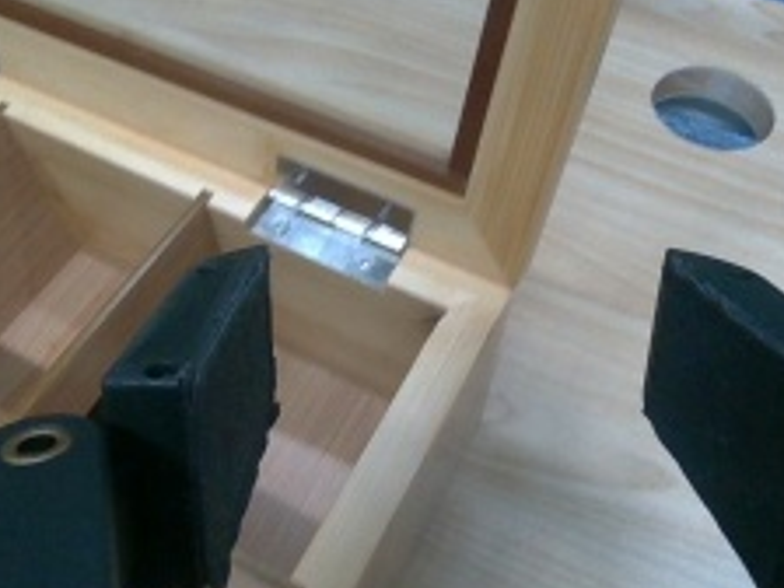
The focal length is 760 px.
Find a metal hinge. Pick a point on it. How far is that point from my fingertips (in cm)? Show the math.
Where the fingertips would meet: at (447, 316), depth ≈ 11.2 cm
Metal hinge: at (320, 215), depth ≈ 18.9 cm
Forward = object depth - fingertip depth = 18.9 - 11.2 = 7.7 cm
Right of the fingertips ≈ -2.5 cm
Down from the fingertips ≈ -2.1 cm
Total distance = sqrt(forward^2 + right^2 + down^2) = sqrt(7.7^2 + (-2.5)^2 + (-2.1)^2) = 8.4 cm
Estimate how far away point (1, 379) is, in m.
0.237
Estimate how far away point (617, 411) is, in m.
0.238
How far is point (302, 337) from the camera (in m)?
0.226
